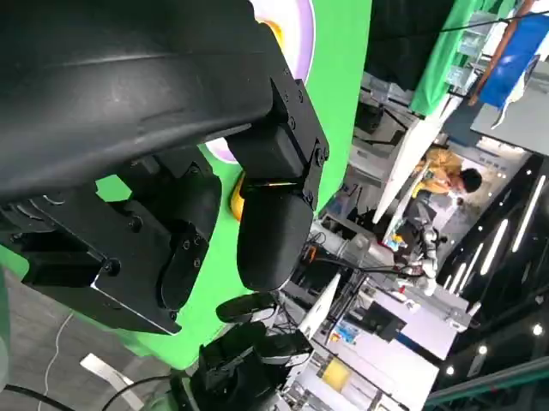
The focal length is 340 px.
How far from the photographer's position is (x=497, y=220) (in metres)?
4.583

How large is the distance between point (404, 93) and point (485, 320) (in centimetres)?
452.9

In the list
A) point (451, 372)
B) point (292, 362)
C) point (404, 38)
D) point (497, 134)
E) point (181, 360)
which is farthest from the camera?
point (451, 372)

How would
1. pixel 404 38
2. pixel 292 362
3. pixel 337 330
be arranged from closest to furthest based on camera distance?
pixel 292 362
pixel 404 38
pixel 337 330

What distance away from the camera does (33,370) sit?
4.250ft

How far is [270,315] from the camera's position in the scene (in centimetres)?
34.9

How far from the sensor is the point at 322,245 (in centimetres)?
286.1

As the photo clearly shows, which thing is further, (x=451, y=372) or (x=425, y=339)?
(x=451, y=372)

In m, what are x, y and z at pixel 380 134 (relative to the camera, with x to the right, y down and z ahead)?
(0.910, -0.651, 3.036)

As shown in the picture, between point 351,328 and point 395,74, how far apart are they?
2.823 m

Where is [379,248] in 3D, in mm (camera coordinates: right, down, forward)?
(827, 347, 2785)

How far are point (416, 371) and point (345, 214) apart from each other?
1.766 meters

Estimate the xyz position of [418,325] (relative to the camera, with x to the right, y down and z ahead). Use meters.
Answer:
(1.497, 1.289, 3.619)

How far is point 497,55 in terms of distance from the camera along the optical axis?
2.943ft

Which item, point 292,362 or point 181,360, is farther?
point 181,360

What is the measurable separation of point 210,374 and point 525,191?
5282 millimetres

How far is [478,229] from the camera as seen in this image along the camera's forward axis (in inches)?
185.23

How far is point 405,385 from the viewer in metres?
3.306

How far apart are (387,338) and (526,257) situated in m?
2.523

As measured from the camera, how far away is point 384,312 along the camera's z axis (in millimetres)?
3132

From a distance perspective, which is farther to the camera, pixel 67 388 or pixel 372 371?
pixel 372 371

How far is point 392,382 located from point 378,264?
142.4 cm

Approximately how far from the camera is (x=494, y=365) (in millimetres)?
3704
